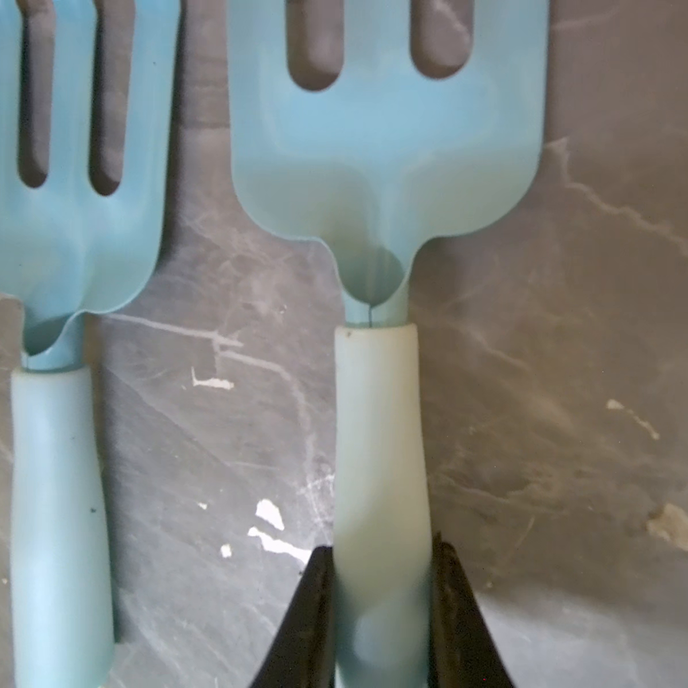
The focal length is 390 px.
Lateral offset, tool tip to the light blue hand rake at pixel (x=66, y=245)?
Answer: 9.1 cm left
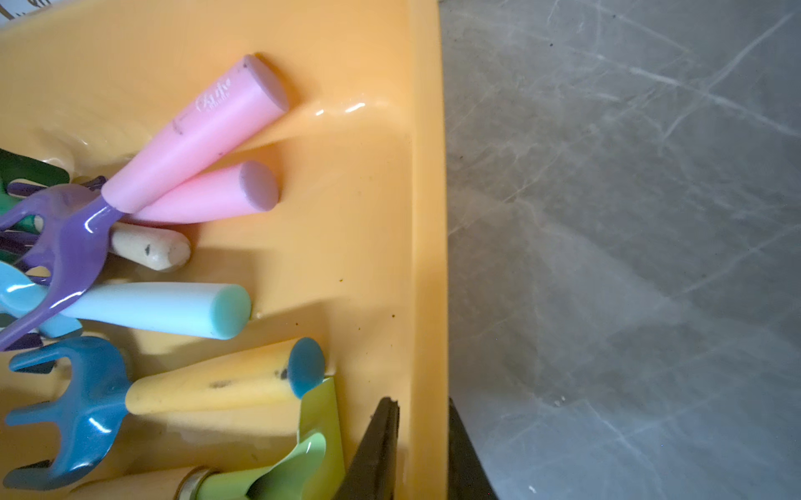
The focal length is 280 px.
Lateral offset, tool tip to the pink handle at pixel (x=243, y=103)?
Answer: 6.8 cm left
